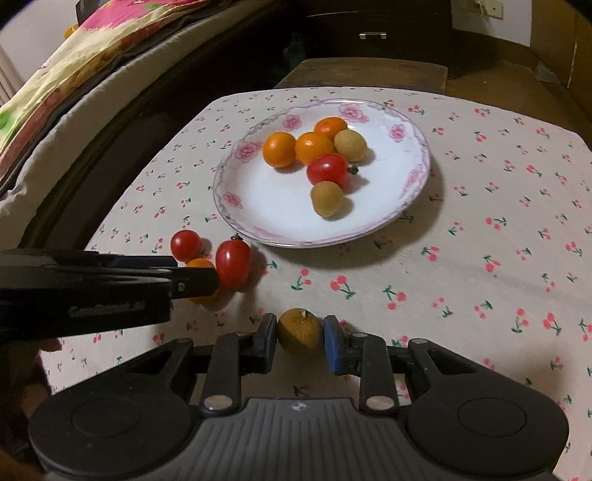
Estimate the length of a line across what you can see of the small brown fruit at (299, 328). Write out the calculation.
True size ≈ 2.4 cm
Endpoints: (297, 308), (302, 352)
Size in the image = √((302 − 297)² + (352 − 308)²) = 44 px
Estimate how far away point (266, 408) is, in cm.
5.6
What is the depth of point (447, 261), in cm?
17.8
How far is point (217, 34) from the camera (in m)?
0.48
